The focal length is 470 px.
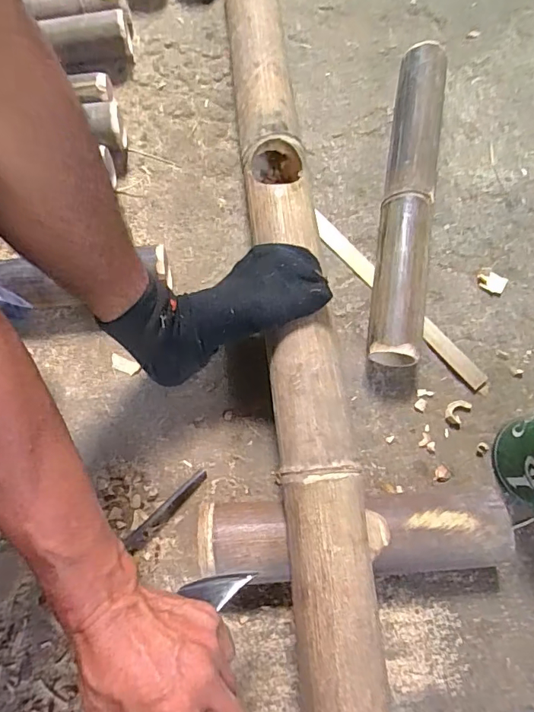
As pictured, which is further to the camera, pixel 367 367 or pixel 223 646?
pixel 367 367

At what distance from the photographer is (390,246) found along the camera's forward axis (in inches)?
21.69

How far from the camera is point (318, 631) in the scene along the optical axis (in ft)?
1.27

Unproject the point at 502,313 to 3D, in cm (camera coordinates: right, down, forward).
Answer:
(28.9, -5.3, 57.5)

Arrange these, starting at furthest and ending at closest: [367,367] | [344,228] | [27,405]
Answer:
[344,228] > [367,367] > [27,405]

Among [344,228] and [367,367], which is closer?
[367,367]

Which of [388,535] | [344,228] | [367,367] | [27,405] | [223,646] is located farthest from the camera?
[344,228]

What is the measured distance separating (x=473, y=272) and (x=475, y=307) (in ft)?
0.16

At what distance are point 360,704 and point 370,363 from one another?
332 mm

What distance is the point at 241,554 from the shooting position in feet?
1.48

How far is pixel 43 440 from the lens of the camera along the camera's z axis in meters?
0.30

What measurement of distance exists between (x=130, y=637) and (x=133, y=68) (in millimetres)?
750

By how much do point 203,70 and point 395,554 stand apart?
70.9 cm

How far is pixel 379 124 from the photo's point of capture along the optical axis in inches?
26.16

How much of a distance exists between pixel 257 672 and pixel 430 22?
0.89m

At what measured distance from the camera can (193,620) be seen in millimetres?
330

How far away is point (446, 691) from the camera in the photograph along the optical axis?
46.8 cm

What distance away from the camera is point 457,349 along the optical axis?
552 mm

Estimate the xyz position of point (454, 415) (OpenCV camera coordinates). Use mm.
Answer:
(216, 69, 538)

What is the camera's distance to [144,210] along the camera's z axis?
2.096ft

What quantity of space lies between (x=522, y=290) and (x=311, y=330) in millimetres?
299

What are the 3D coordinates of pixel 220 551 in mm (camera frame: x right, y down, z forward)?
(-45, 189, 452)

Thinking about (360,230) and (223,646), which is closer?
(223,646)
